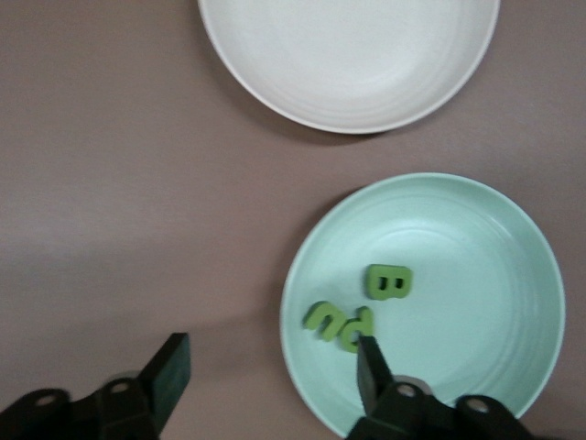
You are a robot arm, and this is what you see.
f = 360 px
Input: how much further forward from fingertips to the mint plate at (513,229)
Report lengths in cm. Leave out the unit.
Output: 8.8
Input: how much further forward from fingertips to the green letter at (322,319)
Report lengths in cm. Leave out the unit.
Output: 8.6
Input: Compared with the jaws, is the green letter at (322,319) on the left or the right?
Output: right
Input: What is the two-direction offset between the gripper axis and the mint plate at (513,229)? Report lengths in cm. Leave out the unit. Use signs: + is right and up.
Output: (16.3, 5.1)
